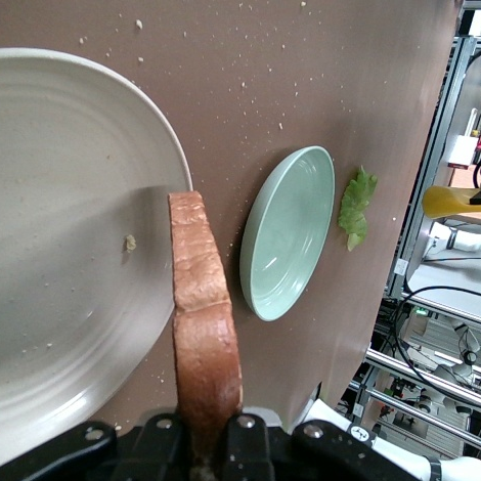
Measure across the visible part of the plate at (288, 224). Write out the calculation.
Real span ≈ 19.1 cm
Edges: (260, 317), (310, 146)
Span in pixels = √((310 − 260)² + (317 − 146)²) = 178 px
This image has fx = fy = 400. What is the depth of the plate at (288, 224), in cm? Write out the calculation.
Depth = focal length × real span / span in pixels = 400 × 19.1 / 178 = 42.9 cm
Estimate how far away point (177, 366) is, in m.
0.115
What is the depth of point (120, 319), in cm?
26.4
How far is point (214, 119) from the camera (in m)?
0.301
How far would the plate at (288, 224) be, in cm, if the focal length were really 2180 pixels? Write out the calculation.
Depth = focal length × real span / span in pixels = 2180 × 19.1 / 178 = 233.9 cm
